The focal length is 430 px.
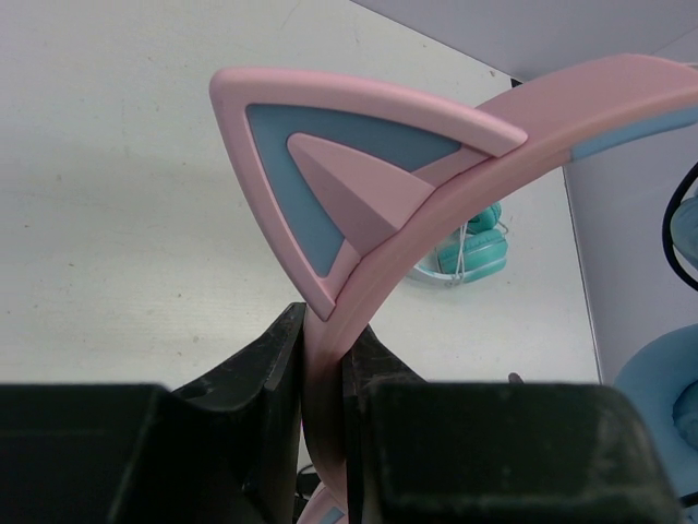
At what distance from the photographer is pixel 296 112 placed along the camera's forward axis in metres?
0.073

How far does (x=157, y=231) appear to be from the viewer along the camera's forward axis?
41.7 centimetres

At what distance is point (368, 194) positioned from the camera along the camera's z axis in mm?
81

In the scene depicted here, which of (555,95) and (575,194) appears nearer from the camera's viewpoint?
(555,95)

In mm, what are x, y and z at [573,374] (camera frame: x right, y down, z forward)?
(370, 173, 677)

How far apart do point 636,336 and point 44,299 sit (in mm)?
844

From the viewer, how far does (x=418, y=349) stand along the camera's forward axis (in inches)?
21.19

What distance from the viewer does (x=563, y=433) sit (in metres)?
0.031

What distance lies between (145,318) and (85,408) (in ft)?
1.303

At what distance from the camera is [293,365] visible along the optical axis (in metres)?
0.104

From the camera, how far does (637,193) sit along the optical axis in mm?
747

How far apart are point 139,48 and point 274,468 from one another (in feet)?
1.641

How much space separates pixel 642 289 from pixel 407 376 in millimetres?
814

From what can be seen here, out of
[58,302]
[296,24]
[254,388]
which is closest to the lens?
[254,388]

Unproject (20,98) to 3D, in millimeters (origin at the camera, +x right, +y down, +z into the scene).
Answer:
(-291, -152, 385)

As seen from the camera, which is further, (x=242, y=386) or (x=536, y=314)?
(x=536, y=314)

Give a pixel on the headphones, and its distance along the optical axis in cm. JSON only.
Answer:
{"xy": [372, 209], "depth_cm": 8.2}

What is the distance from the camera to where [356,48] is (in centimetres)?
60.7
